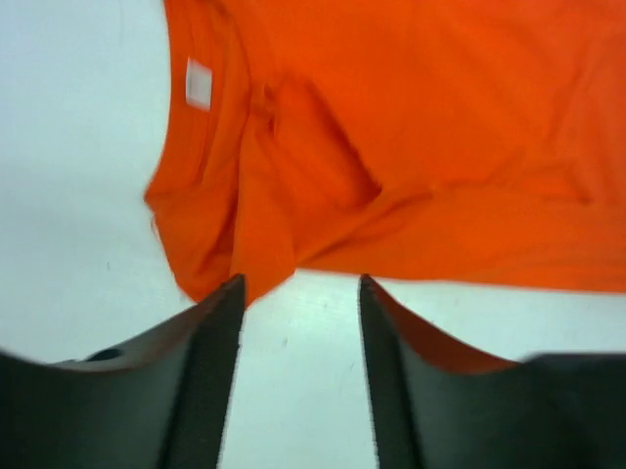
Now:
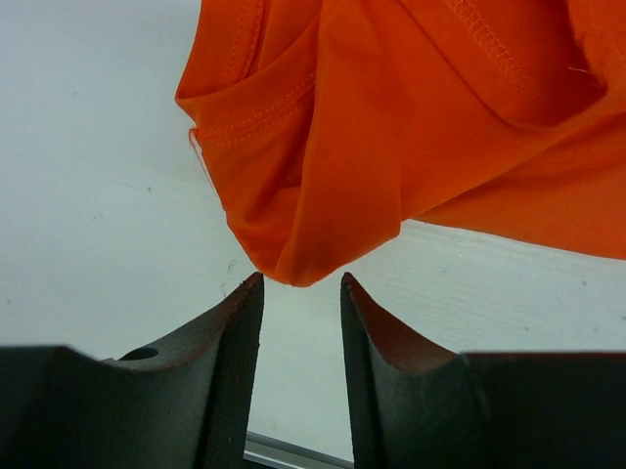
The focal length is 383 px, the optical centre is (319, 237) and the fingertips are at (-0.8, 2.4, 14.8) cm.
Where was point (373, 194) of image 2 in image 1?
[278, 250]
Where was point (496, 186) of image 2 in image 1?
[342, 244]
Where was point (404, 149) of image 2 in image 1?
[291, 227]
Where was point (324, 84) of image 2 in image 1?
[244, 189]
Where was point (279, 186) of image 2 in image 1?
[215, 252]
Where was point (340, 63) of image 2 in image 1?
[253, 177]
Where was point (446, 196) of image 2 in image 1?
[316, 250]
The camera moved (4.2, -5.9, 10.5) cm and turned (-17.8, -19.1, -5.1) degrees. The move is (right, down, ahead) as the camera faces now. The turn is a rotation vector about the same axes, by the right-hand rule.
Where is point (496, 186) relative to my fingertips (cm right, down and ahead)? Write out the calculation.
Same point in image 1: (342, 244)
Lens distortion: small
Corrected for the turn = (342, 244) rotated by (17.8, 19.1, 5.1) degrees = (488, 125)
Parallax in y = 125 − 186 = -61 px
Pixels from centre = 125 − 237 = -112 px
Depth = (focal length × move down − pixels from centre × move ahead) / parallax = (383 × (-5.9) − (-112) × 10.5) / (-61) = (-2259.7 − (-1176)) / (-61) = -1083.7 / (-61) = 17.8 cm
Right of the camera = (x − centre x) × depth / focal length = (496 − 319) × 17.8 / 383 = 8.2 cm
Down from the camera = (y − centre y) × depth / focal length = (186 − 237) × 17.8 / 383 = -2.4 cm
From the fingertips = (right, down, depth) − fingertips = (8.2, -2.4, 17.8) − (-0.8, 2.4, 14.8) = (9.0, -4.8, 3.0) cm
Between the fingers? no
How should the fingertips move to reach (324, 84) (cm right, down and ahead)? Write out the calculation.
Same point in image 1: (244, 189)
Lens distortion: small
Corrected for the turn = (244, 189) rotated by (17.8, 19.1, 5.1) degrees = (384, 57)
Parallax in x = 384 − 324 = 60 px
Pixels from centre = 384 − 319 = 65 px
Depth = (focal length × move right − pixels from centre × move ahead) / parallax = (383 × 4.2 − 65 × 10.5) / 60 = (1608.6 − 682.5) / 60 = 926.1 / 60 = 15.4 cm
Right of the camera = (x − centre x) × depth / focal length = (324 − 319) × 15.4 / 383 = 0.2 cm
Down from the camera = (y − centre y) × depth / focal length = (84 − 237) × 15.4 / 383 = -6.2 cm
From the fingertips = (right, down, depth) − fingertips = (0.2, -6.2, 15.4) − (-0.8, 2.4, 14.8) = (1.0, -8.6, 0.6) cm
Between the fingers? no
